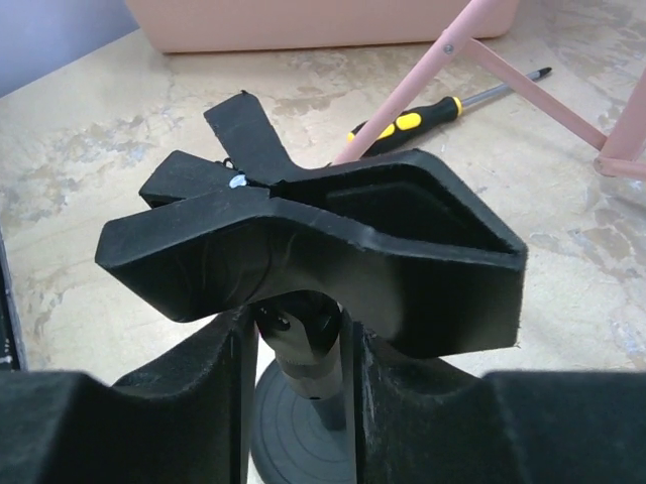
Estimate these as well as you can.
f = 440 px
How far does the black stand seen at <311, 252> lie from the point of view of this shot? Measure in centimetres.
approximately 8.1 cm
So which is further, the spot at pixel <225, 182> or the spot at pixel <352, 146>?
the spot at pixel <352, 146>
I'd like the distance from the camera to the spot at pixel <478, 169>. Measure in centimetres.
approximately 36.1 cm
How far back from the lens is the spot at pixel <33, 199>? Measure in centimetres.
approximately 42.5 cm
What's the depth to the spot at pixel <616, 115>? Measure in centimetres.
approximately 37.2 cm
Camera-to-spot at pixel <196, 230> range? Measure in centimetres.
approximately 8.1 cm
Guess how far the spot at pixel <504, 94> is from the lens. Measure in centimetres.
approximately 40.5 cm
